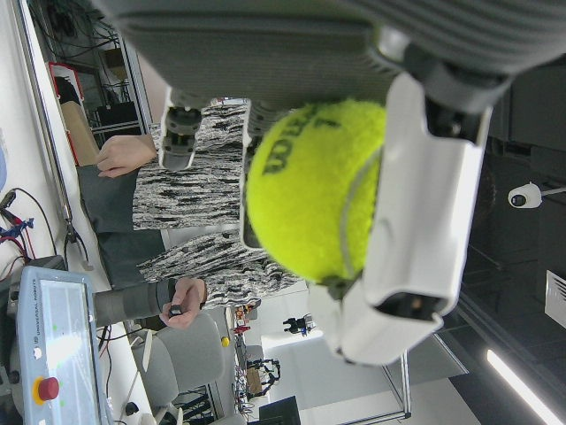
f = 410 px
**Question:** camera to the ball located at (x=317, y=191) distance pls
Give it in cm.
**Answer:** 10.3 centimeters

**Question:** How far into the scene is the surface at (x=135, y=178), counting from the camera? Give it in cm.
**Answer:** 105.6 centimeters

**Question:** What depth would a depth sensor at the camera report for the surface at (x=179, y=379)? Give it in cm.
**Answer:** 204.4 centimeters

